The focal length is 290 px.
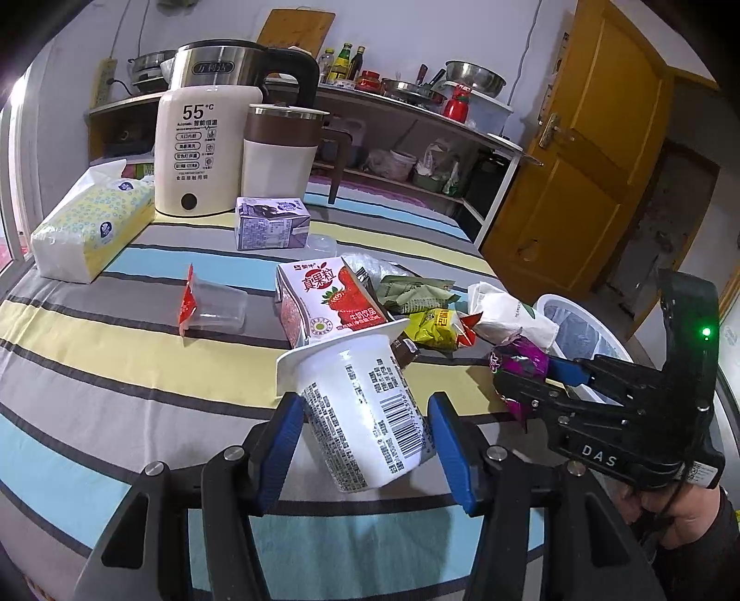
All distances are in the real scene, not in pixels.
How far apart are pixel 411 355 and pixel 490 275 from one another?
0.238m

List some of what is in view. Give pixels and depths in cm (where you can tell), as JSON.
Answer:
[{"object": "strawberry milk carton", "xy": [324, 296], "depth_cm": 17.8}, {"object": "tissue pack", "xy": [88, 227]}, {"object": "yellow door", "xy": [588, 153]}, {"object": "purple carton", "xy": [271, 224], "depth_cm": 23.9}, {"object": "white yogurt cup", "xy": [366, 407], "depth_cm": 10.4}]

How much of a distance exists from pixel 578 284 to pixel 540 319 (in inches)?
61.21

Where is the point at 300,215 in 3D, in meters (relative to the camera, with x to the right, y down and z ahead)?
(-0.064, -0.103, 0.253)

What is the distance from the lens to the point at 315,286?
0.181m

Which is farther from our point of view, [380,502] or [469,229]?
[469,229]

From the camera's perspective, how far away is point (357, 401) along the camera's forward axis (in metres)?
0.105

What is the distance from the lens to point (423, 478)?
0.138 meters

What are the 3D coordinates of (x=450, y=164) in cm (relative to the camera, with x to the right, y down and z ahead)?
(37.3, -70.7, 108.6)

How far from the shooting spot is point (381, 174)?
43.31 inches

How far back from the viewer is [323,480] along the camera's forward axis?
125mm

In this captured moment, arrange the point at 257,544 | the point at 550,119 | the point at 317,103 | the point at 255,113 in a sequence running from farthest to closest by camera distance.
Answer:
the point at 317,103, the point at 550,119, the point at 255,113, the point at 257,544

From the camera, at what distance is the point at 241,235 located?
0.775 ft

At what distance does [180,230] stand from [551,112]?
4.338ft

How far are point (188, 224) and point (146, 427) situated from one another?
23.9 centimetres

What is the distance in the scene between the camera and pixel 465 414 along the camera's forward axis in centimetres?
17.9

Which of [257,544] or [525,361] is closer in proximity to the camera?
[257,544]

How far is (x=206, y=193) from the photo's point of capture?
266mm
